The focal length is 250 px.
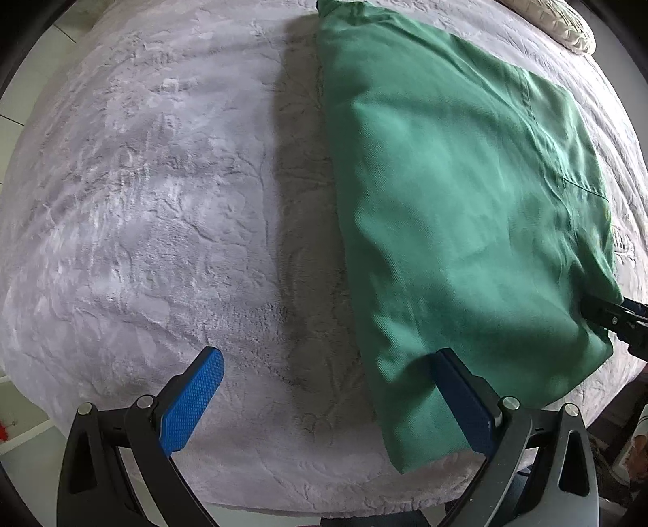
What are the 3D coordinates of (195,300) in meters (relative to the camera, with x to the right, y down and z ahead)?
(-0.085, 0.017, 0.146)

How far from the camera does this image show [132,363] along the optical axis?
0.142m

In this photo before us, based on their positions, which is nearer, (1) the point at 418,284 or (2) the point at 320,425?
(1) the point at 418,284

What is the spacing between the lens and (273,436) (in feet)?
0.455

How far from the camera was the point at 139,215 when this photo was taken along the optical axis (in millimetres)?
151

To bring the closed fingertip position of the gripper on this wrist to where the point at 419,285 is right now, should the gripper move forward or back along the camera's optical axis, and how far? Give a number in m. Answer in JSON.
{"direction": "back", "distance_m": 0.029}

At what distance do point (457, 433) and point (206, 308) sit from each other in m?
0.161

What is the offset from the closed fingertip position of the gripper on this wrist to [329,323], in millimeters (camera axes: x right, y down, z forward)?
(2, -6, 16)

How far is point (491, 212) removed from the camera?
109 millimetres

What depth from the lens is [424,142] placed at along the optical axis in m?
0.109

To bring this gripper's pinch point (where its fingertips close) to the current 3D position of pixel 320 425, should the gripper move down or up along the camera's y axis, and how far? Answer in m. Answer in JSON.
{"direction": "down", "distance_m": 0.061}

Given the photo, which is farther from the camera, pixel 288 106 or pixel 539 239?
pixel 288 106

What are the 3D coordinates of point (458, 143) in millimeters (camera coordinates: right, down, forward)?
(73, -72, 111)

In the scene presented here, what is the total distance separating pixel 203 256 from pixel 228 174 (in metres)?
0.059

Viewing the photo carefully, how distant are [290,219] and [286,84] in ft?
0.401

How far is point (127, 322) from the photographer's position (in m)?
0.144

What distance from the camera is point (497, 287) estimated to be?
0.103 metres

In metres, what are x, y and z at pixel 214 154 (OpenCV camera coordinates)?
(-0.082, -0.088, 0.155)

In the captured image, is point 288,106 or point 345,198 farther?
point 288,106

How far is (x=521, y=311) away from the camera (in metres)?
0.099

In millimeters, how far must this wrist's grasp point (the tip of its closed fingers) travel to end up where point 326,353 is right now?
19

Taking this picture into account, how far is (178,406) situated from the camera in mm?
68

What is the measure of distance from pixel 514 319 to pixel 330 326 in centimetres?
10.4

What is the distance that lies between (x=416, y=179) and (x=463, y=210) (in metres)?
0.028

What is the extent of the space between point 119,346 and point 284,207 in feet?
0.559
